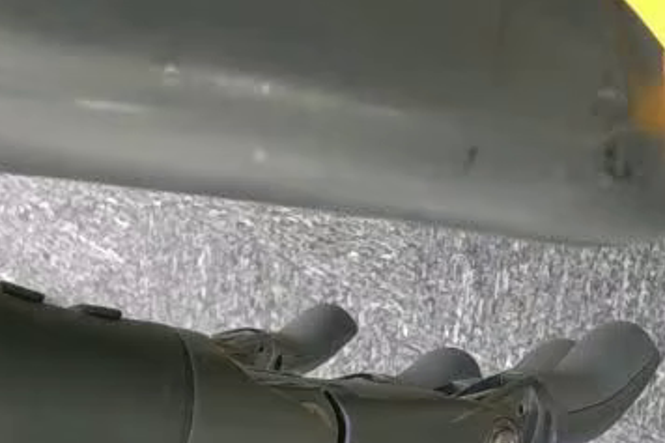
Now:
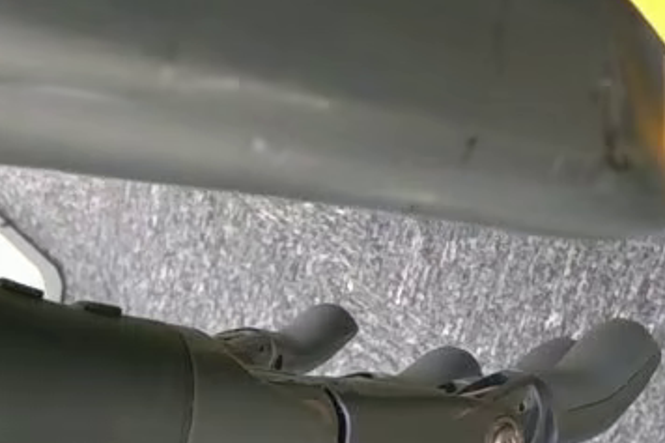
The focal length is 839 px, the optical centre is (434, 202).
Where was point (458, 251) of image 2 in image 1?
[510, 279]
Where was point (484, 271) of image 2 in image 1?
[540, 296]
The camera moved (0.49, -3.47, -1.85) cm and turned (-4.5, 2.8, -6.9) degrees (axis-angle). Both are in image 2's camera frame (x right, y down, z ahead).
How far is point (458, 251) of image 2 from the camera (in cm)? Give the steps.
Same point in image 1: (510, 279)
Lens distortion: small
Without the rotation = (510, 279) rotated by (4.5, -2.8, 6.9) degrees = (463, 219)
Disparity in y = 219 - 251 = -32 px
Pixels from centre = 219 - 202 = 17 px
Depth = (focal length * move down - pixels from centre * move ahead) / disparity = (839 * (-3.47) - 17 * (-1.85)) / (-32) = (-2911.33 - (-31.45)) / (-32) = -2879.88 / (-32) = 90.0 cm
